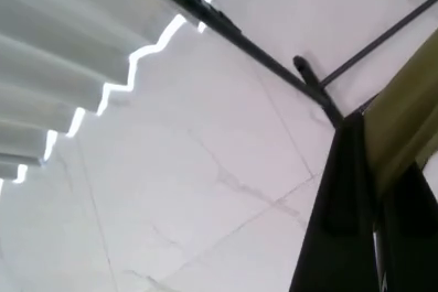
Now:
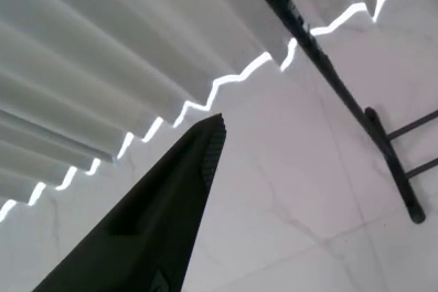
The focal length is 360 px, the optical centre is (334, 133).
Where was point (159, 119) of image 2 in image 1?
[80, 110]
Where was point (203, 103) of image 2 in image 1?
[124, 82]
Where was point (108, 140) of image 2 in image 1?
[29, 143]
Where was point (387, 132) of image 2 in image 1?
[320, 79]
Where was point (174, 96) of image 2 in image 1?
[90, 82]
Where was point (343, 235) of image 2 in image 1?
[295, 190]
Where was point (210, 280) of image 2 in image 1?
[173, 261]
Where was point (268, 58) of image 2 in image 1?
[183, 21]
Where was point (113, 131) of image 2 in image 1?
[31, 132]
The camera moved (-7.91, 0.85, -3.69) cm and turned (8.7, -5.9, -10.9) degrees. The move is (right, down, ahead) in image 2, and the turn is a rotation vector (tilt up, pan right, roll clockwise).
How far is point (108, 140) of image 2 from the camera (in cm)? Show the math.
In image 1: (29, 143)
Lens distortion: too large to triangulate
Estimated depth ≈ 146.6 cm
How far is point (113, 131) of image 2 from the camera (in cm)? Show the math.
In image 1: (31, 132)
Lens distortion: too large to triangulate
Estimated depth ≈ 144.3 cm
